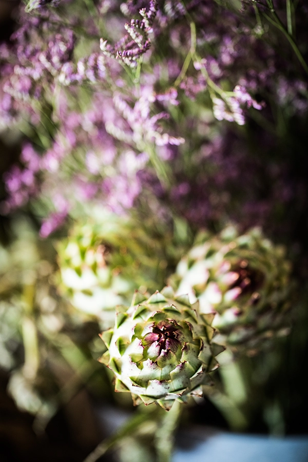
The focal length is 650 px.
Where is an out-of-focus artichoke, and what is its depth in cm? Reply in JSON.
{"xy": [238, 286], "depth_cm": 44.6}
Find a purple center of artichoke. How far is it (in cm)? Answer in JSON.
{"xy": [164, 337], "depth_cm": 37.3}
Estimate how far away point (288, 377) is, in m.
0.591
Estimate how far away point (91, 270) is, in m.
0.485
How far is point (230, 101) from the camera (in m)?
0.445
